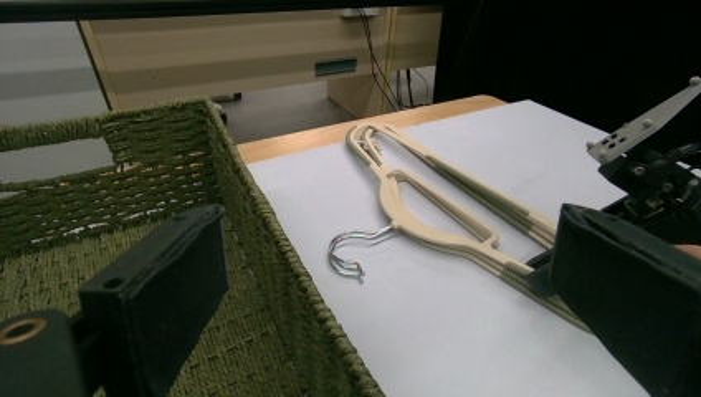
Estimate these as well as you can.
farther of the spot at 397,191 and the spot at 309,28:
spot at 309,28
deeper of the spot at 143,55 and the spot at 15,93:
spot at 143,55
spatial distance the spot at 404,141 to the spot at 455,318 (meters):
0.298
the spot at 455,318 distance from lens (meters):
0.294
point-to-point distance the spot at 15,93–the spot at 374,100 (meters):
1.398
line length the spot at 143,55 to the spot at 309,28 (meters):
0.634
